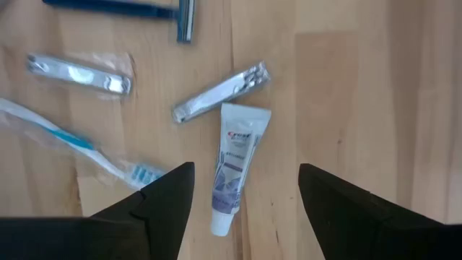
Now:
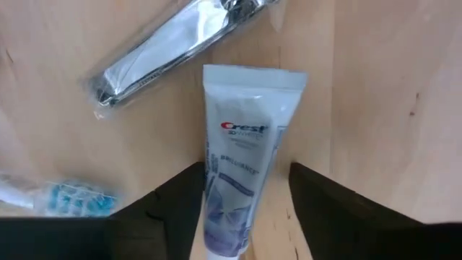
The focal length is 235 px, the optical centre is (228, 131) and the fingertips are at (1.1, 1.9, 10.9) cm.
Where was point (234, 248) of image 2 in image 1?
[229, 206]
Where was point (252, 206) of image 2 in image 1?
[241, 177]
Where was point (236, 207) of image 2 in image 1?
[232, 179]
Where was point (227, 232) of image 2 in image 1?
[226, 195]
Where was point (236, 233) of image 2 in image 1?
[231, 195]
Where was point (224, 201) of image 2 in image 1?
[225, 177]
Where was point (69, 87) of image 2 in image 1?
[161, 111]
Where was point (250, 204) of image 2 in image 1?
[240, 176]
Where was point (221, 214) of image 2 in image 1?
[223, 184]
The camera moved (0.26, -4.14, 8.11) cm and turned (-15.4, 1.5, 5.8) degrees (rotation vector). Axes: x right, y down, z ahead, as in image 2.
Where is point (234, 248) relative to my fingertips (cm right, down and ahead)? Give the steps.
In image 1: (229, 206)
Lens distortion: small
With the camera's turn undone = (229, 206) rotated by (15.4, -1.5, -5.8) degrees = (227, 140)
Parallax in y = 140 - 248 = -108 px
Pixels from centre = 140 - 131 = 9 px
Depth = (focal length · move down - pixels from centre · move ahead) / parallax = (235 · (-4.14) - 9 · 8.11) / (-108) = (-972.9 - 72.99) / (-108) = -1045.89 / (-108) = 9.7 cm
Right of the camera = (x - centre x) · depth / focal length = (234 - 228) · 9.7 / 235 = 0.2 cm
Down from the camera = (y - centre y) · depth / focal length = (248 - 131) · 9.7 / 235 = 4.8 cm
From the fingertips = (right, down, depth) - fingertips = (0.2, 4.8, 9.7) - (1.1, 1.9, 10.9) = (-0.9, 2.9, -1.2) cm
Between the fingers? no
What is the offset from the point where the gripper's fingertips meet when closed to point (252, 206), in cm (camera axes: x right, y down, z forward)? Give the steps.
In image 1: (241, 177)
Lens distortion: small
With the camera's turn undone = (241, 177) rotated by (15.4, -1.5, -5.8) degrees = (236, 112)
Parallax in y = 112 - 206 = -94 px
Pixels from centre = 112 - 131 = -19 px
Depth = (focal length · move down - pixels from centre · move ahead) / parallax = (235 · (-4.14) - (-19) · 8.11) / (-94) = (-972.9 - (-154.09)) / (-94) = -818.81 / (-94) = 8.7 cm
Right of the camera = (x - centre x) · depth / focal length = (252 - 228) · 8.7 / 235 = 0.9 cm
Down from the camera = (y - centre y) · depth / focal length = (206 - 131) · 8.7 / 235 = 2.8 cm
From the fingertips = (right, down, depth) - fingertips = (0.9, 2.8, 8.7) - (1.1, 1.9, 10.9) = (-0.2, 0.9, -2.2) cm
Between the fingers? yes
